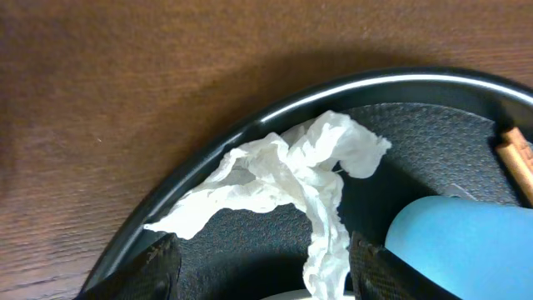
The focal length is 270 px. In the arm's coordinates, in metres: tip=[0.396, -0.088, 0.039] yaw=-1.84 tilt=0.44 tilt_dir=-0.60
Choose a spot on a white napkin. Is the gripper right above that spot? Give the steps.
White napkin: at (272, 173)
Going straight down, the gripper lands at: (251, 210)
Error right in the image: about 0.006 m
Error up in the image: about 0.024 m
Image right, in the arm's axes = (cos(yaw), sin(yaw)) = (cos(-1.84), sin(-1.84)) = (-0.266, -0.964)
Image up, in the arm's axes = (-sin(yaw), cos(yaw)) = (0.964, -0.266)
Move = error right * image right + error up * image up = 0.006 * (-0.266, -0.964) + 0.024 * (0.964, -0.266) = (0.022, -0.012) m
New position = tip + move = (0.396, -0.088) + (0.022, -0.012) = (0.418, -0.100) m
Length of the move = sqrt(0.022^2 + (-0.012)^2) = 0.025 m
Lined up (within 0.02 m)? 0.025 >= 0.02, so no
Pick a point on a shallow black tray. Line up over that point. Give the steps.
Shallow black tray: at (439, 108)
Going straight down, the gripper lands at: (251, 210)
Error right in the image: about 0.106 m
Error up in the image: about 0.056 m
Image right, in the arm's axes = (cos(yaw), sin(yaw)) = (cos(-1.84), sin(-1.84)) = (-0.266, -0.964)
Image up, in the arm's axes = (-sin(yaw), cos(yaw)) = (0.964, -0.266)
Move = error right * image right + error up * image up = 0.106 * (-0.266, -0.964) + 0.056 * (0.964, -0.266) = (0.026, -0.117) m
New position = tip + move = (0.396, -0.088) + (0.026, -0.117) = (0.422, -0.205) m
Length of the move = sqrt(0.026^2 + (-0.117)^2) = 0.120 m
Lined up to begin with (within 0.02 m)? 0.120 >= 0.02, so no
